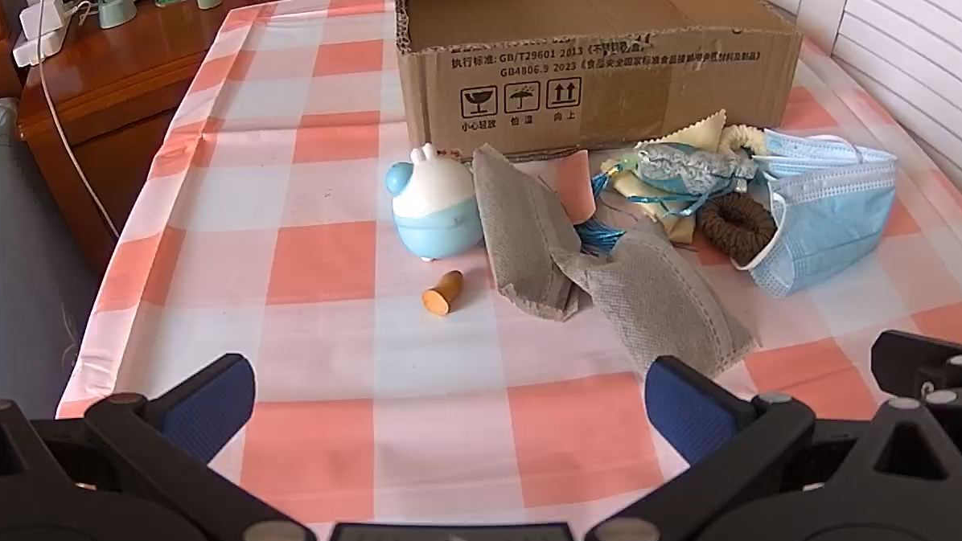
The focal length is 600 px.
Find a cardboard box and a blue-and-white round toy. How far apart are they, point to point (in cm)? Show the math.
Cardboard box: pixel (499, 68), depth ≈ 31.3 cm
Blue-and-white round toy: pixel (433, 188), depth ≈ 27.7 cm
Offset in the image plane ≈ 7.4 cm
Depth offset = 31.3 - 27.7 = 3.6 cm
Total distance = sqrt(offset in the image plane^2 + depth offset^2) = sqrt(7.4^2 + 3.6^2) = 8.2 cm
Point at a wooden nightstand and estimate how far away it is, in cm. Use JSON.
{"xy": [120, 83], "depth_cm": 59.4}
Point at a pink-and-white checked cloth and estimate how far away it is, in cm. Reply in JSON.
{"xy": [258, 246], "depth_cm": 31.3}
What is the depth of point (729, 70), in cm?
32.9
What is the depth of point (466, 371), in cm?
25.2
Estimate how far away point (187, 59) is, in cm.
61.9
